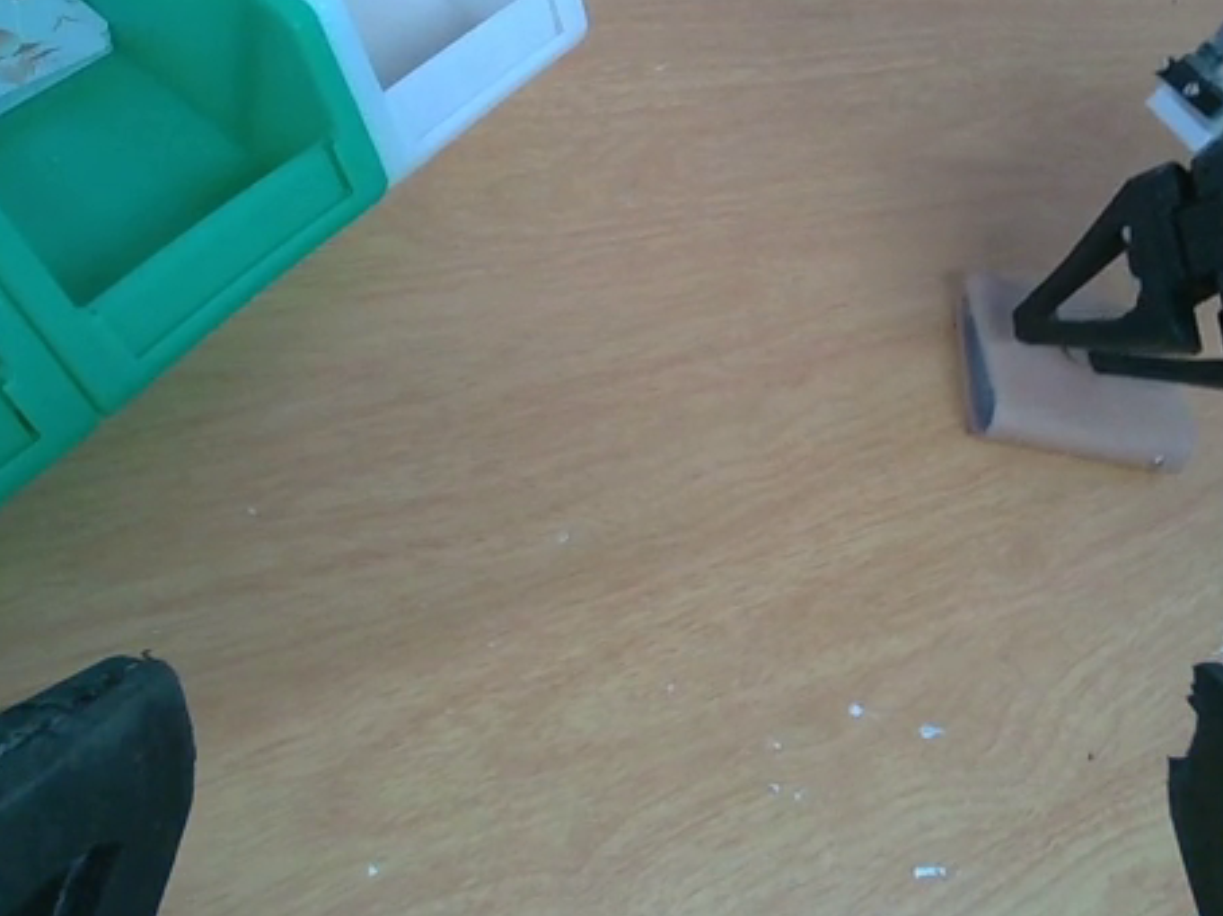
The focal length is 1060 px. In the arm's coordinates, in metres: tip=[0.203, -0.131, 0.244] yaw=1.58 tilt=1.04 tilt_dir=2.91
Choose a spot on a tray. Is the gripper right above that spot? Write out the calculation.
Tray: pixel (227, 168)
Spot straight below the gripper: (357, 885)
Gap right in the image ≈ -0.082 m
Gap up in the image ≈ 0.223 m
Image right, in the arm's axes = (cos(yaw), sin(yaw)) = (cos(1.58), sin(1.58)) = (-0.009, 1.000)
Image up, in the arm's axes = (-sin(yaw), cos(yaw)) = (-1.000, -0.009)
Move = gap right × image right + gap up × image up = -0.082 × (-0.009, 1.000) + 0.223 × (-1.000, -0.009) = (-0.222, -0.084) m
New position = tip + move = (0.203, -0.131) + (-0.222, -0.084) = (-0.019, -0.215) m
Length of the move = √((-0.222)² + (-0.084)²) = 0.237 m
Lined up (within 0.02 m)? 0.237 ≥ 0.02, so no
